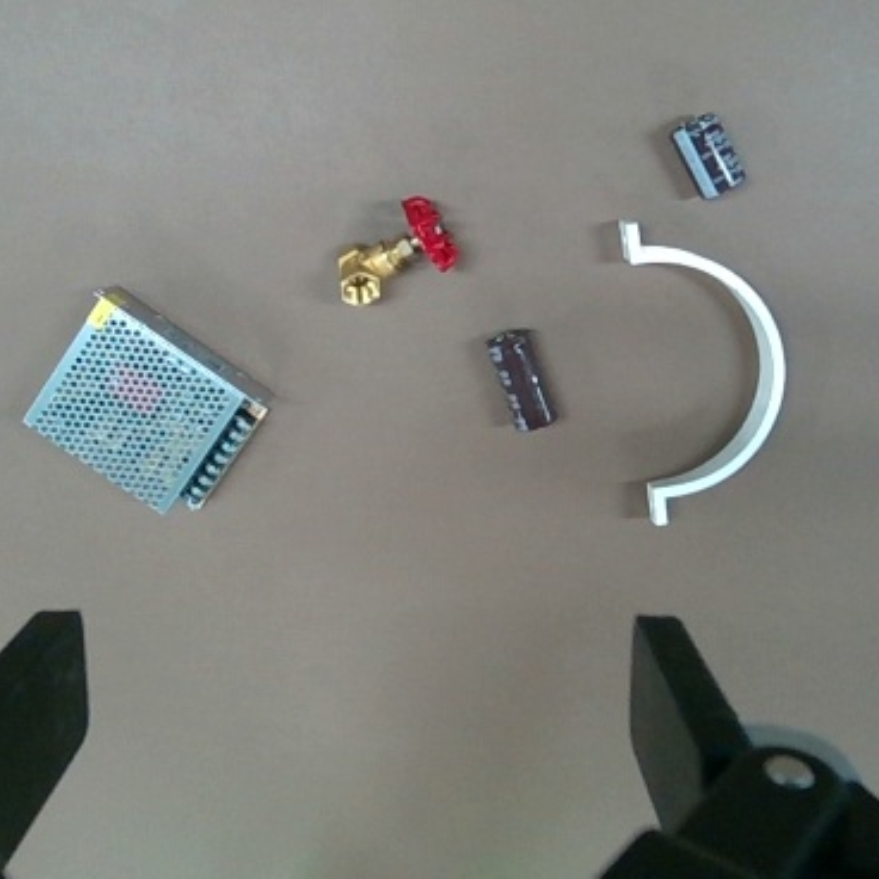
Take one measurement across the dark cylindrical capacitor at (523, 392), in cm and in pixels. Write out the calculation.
Physical span ~ 6.7 cm
Endpoints: (505, 330), (535, 428)
Span in the image = sqrt((535 - 505)**2 + (428 - 330)**2) = 102 px
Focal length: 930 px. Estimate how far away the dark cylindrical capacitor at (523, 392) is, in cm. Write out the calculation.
Distance = focal length * physical span / span in the image = 930 * 6.7 / 102 = 61.1 cm
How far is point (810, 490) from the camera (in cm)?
62.3
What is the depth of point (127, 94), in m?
0.59
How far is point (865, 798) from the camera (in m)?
0.11
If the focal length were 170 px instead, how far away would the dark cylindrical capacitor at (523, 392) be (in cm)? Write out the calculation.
Distance = focal length * physical span / span in the image = 170 * 6.7 / 102 = 11.2 cm
